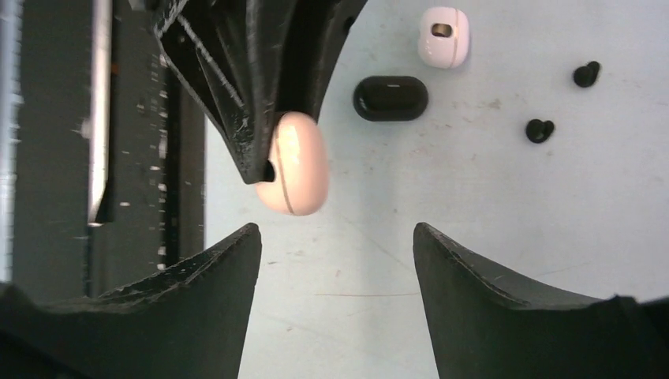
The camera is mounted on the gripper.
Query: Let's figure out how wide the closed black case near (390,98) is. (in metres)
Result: roughly 0.038 metres
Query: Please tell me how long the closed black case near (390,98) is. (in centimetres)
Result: roughly 6.5 centimetres
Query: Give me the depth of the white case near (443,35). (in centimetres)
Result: roughly 29.5 centimetres
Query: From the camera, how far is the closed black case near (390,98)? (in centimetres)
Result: roughly 28.9 centimetres
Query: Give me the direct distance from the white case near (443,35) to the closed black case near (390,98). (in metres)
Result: roughly 0.074 metres
